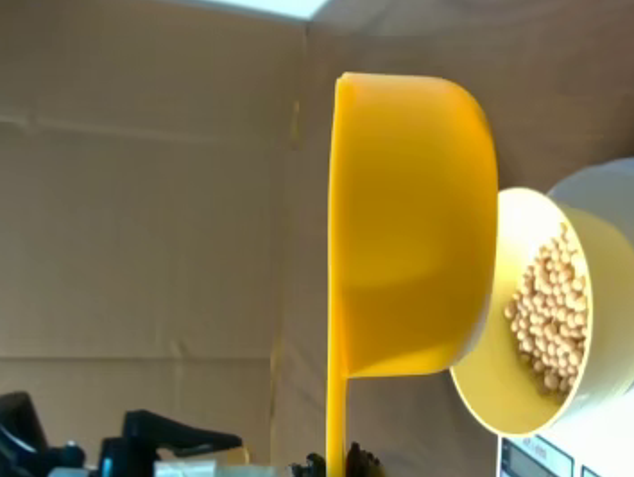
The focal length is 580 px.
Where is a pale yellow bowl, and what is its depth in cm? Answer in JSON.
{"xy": [496, 384], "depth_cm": 31.7}
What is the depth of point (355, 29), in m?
0.759
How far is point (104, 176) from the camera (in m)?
0.964
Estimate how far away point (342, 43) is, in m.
0.806
